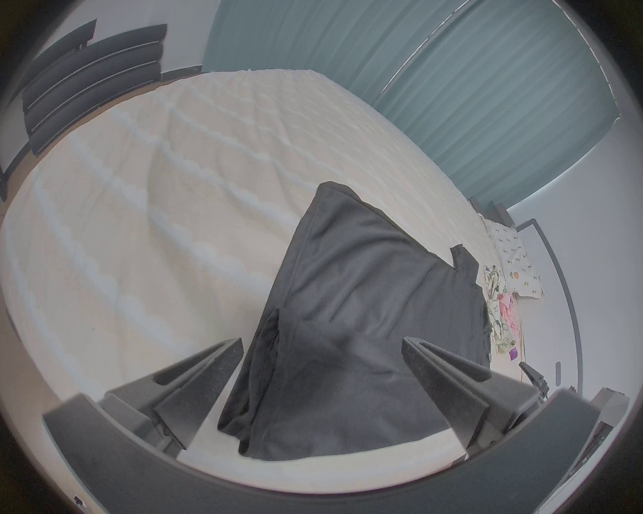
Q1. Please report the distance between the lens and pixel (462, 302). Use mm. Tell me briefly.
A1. In camera coordinates, pixel (462, 302) has a depth of 316 millimetres.

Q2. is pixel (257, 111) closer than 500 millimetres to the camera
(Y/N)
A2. Y.

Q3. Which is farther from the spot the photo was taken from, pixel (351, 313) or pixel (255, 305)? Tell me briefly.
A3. Of pixel (351, 313) and pixel (255, 305), the more distant from the viewpoint is pixel (351, 313).

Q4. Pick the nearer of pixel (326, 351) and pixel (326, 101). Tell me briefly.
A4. Between pixel (326, 351) and pixel (326, 101), the lens is nearest to pixel (326, 351).

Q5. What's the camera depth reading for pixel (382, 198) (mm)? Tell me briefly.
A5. Pixel (382, 198) appears at a camera distance of 320 millimetres.

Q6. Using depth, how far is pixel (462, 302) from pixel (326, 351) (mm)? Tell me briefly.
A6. From pixel (462, 302) to pixel (326, 351) it is 358 millimetres.

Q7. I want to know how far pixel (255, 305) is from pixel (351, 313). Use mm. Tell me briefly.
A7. Straight-line distance, pixel (255, 305) to pixel (351, 313): 95 millimetres.

